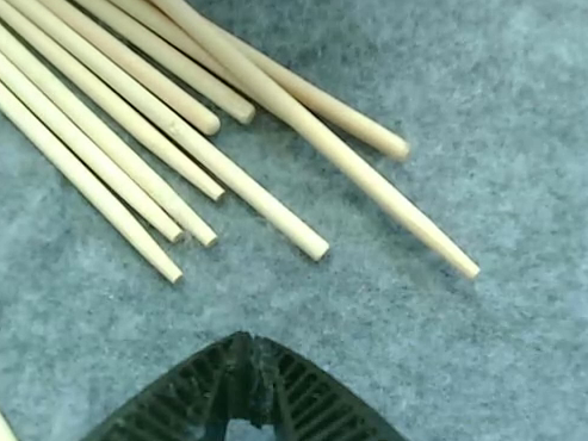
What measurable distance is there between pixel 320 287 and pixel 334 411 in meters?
0.04

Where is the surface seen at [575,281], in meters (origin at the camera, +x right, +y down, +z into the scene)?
(0.071, 0.016, 0.137)

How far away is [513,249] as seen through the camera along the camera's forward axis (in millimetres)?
140

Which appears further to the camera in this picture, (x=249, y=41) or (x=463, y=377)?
(x=249, y=41)

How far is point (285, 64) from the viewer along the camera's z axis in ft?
0.50

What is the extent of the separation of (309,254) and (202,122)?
0.05 meters

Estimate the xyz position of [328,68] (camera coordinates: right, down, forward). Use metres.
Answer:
(0.010, -0.042, 0.153)

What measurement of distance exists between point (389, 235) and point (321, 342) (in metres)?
0.03

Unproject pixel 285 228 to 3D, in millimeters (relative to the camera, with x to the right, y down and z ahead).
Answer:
(-2, 2, 140)

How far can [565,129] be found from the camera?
0.15 m

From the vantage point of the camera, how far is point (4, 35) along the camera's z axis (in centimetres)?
15.9

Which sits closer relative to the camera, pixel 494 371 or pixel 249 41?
pixel 494 371

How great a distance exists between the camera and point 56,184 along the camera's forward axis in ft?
0.50

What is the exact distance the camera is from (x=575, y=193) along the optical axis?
0.14 m

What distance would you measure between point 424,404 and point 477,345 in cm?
2.0

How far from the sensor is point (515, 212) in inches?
5.57

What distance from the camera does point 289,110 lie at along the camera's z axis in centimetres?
14.6

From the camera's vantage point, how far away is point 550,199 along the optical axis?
0.14 metres

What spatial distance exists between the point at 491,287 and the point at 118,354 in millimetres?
99
